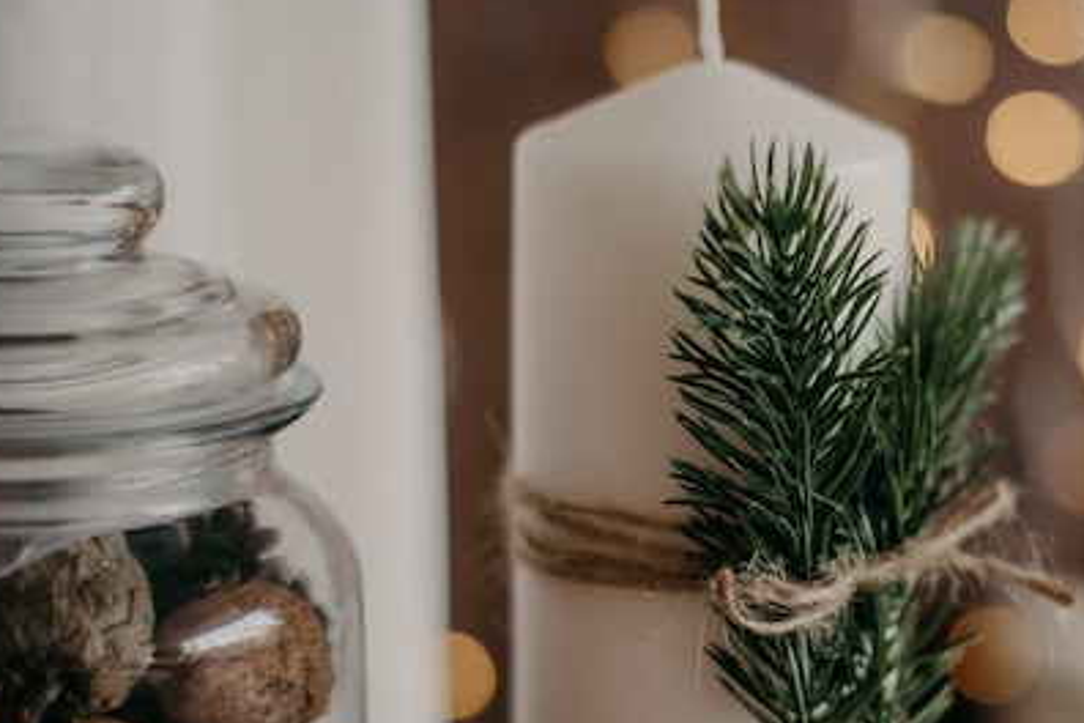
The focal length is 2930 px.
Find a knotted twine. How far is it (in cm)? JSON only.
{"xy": [762, 581], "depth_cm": 54.3}
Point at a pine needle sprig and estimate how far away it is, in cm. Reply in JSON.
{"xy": [833, 442], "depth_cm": 54.8}
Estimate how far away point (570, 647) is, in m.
0.581
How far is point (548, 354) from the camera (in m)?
0.575
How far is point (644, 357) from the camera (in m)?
0.561
